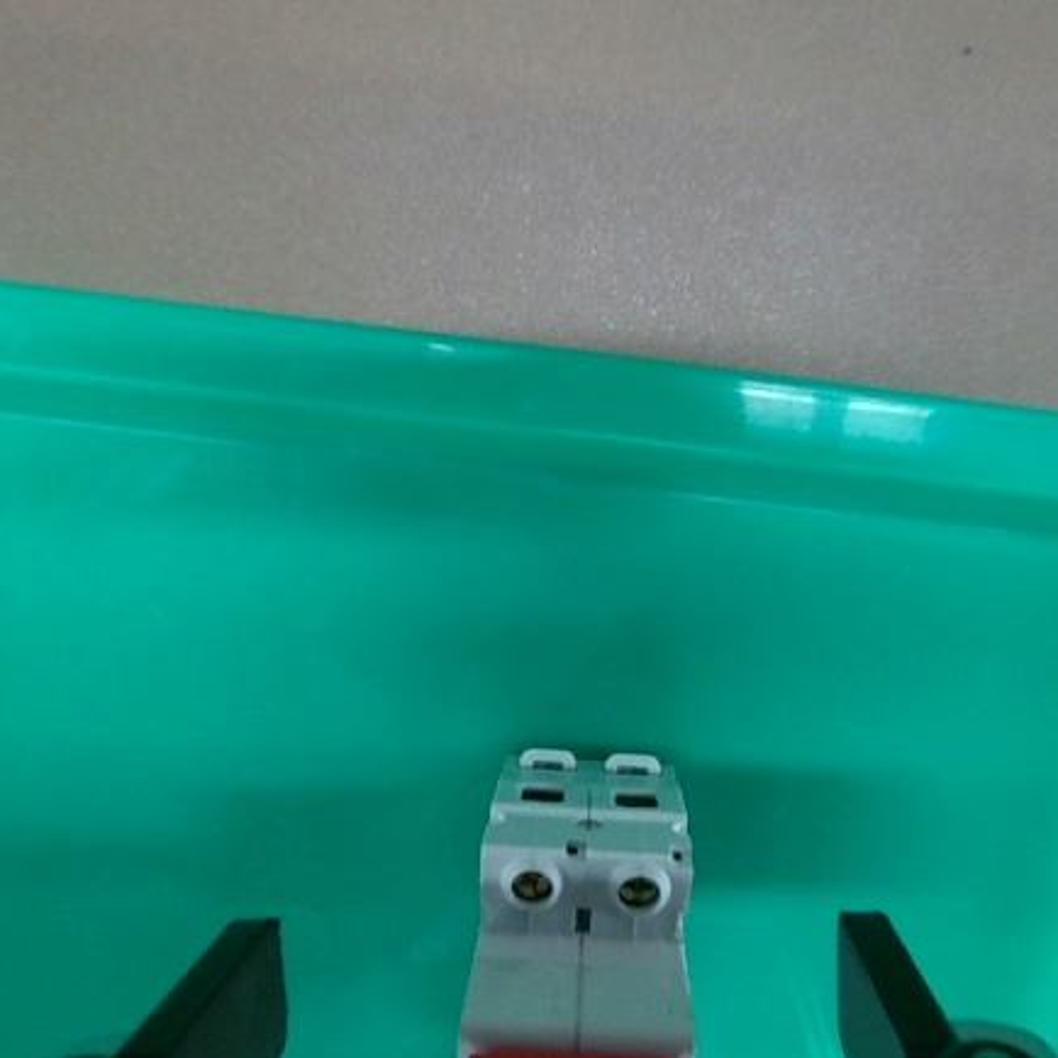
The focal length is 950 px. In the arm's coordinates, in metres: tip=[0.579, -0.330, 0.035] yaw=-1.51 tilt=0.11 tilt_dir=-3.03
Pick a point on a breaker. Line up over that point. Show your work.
Breaker: pixel (576, 1029)
Going straight down, the gripper lands at: (560, 932)
Gap right in the picture: about 0.003 m
Gap up in the picture: about 0.001 m
Picture right, in the arm's axes = (cos(yaw), sin(yaw)) = (cos(-1.51), sin(-1.51)) = (0.061, -0.998)
Picture up, in the arm's axes = (-sin(yaw), cos(yaw)) = (0.998, 0.061)
Move = gap right * picture right + gap up * picture up = 0.003 * (0.061, -0.998) + 0.001 * (0.998, 0.061) = (0.001, -0.003) m
Goal = tip + move = (0.579, -0.330) + (0.001, -0.003) = (0.580, -0.333) m
Distance to move = sqrt(0.001^2 + (-0.003)^2) = 0.003 m
Lined up before moving (within 0.02 m)? 0.003 < 0.02, so yes
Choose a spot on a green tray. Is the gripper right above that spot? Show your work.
Green tray: pixel (218, 596)
Going straight down, the gripper lands at: (560, 932)
Gap right in the picture: about -0.069 m
Gap up in the picture: about 0.052 m
Picture right, in the arm's axes = (cos(yaw), sin(yaw)) = (cos(-1.51), sin(-1.51)) = (0.061, -0.998)
Picture up, in the arm's axes = (-sin(yaw), cos(yaw)) = (0.998, 0.061)
Move = gap right * picture right + gap up * picture up = -0.069 * (0.061, -0.998) + 0.052 * (0.998, 0.061) = (0.048, 0.072) m
Goal = tip + move = (0.579, -0.330) + (0.048, 0.072) = (0.627, -0.258) m
Distance to move = sqrt(0.048^2 + 0.072^2) = 0.087 m
Lined up (within 0.02 m)? 0.087 >= 0.02, so no
